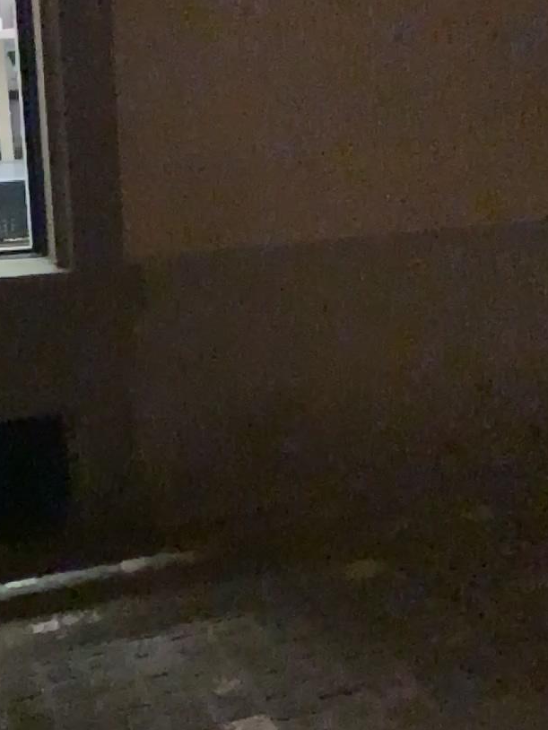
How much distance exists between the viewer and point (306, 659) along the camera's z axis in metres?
3.31

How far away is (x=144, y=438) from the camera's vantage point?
161 inches

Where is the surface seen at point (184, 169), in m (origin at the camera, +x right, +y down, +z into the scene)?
(-0.25, -0.53, 3.97)

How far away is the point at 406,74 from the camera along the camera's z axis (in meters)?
4.11

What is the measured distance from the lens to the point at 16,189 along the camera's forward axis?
416cm

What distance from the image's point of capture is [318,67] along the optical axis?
4.02m

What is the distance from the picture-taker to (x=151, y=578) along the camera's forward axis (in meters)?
3.83

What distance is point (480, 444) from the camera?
4.40 meters

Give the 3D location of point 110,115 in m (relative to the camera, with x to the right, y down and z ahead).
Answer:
(-0.44, -0.66, 3.87)

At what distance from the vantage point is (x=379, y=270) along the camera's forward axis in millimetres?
4198

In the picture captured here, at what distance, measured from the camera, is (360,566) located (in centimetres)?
382
